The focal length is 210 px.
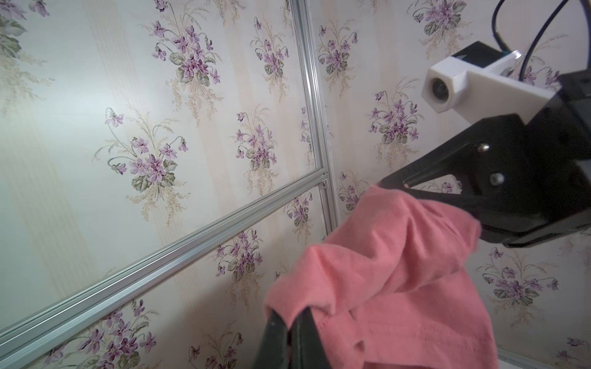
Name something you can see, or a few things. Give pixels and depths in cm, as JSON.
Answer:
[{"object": "salmon-pink fabric", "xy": [383, 271], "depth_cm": 9.9}]

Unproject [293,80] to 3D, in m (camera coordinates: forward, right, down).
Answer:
(0.576, 0.006, -0.265)

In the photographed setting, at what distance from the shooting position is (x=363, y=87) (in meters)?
0.543

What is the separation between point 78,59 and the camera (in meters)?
0.275

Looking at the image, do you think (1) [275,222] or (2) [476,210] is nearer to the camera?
(2) [476,210]

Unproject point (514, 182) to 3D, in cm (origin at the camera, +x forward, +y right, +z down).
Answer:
(11.7, 12.6, 0.0)

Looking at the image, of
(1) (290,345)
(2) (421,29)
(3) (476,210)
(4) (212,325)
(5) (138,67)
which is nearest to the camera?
(1) (290,345)

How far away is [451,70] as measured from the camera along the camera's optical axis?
0.167 metres

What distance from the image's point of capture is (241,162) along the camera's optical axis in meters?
0.457

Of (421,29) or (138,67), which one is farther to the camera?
(421,29)

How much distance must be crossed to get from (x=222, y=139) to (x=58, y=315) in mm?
314

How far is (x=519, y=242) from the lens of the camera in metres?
0.141

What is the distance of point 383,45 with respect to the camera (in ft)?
1.621

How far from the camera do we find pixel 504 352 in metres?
0.487

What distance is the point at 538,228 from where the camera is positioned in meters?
0.113

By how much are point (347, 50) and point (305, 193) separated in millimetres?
376

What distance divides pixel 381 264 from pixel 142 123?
37.9 centimetres

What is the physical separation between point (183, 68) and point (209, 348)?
0.486 m
